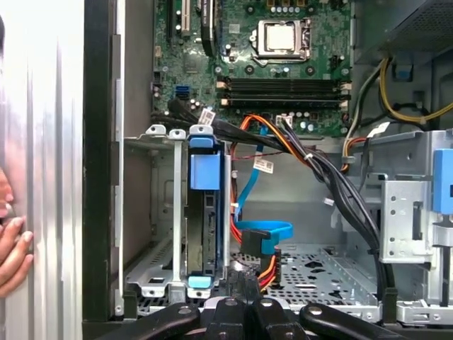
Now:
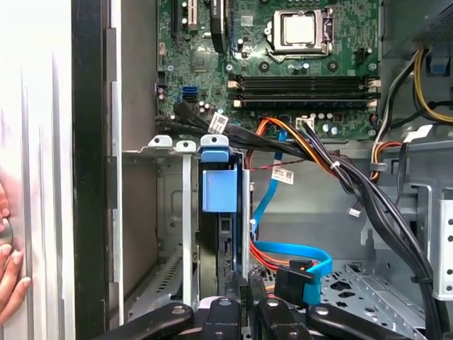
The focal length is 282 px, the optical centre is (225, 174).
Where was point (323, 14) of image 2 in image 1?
[302, 24]
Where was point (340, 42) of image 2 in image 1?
[317, 49]
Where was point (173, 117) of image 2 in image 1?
[166, 113]
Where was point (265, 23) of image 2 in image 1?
[251, 30]
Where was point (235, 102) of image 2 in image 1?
[222, 100]
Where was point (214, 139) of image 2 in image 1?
[200, 129]
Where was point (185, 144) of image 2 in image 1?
[177, 133]
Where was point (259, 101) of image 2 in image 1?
[244, 100]
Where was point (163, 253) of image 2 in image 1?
[155, 238]
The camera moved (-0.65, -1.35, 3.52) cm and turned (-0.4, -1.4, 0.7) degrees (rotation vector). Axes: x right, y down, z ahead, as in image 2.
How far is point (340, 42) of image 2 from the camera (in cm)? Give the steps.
In image 1: (317, 49)
Lens distortion: small
Without the rotation = (317, 49) rotated by (0.4, 1.4, -0.7) degrees = (323, 44)
Disparity in x = 323 - 340 = -17 px
Pixels from centre = 323 - 225 = 98 px
Depth = (focal length * move right - pixels from centre * move ahead) / disparity = (282 * (-0.65) - 98 * 3.52) / (-17) = (-183.3 - 344.96) / (-17) = -528.26 / (-17) = 31.1 cm
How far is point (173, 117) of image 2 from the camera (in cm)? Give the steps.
In image 1: (166, 113)
Lens distortion: small
Without the rotation = (166, 113) rotated by (0.4, 1.4, -0.7) degrees = (172, 112)
Disparity in y = 112 - 117 = -5 px, too small to triangulate
Depth by eye ~ 30.6 cm
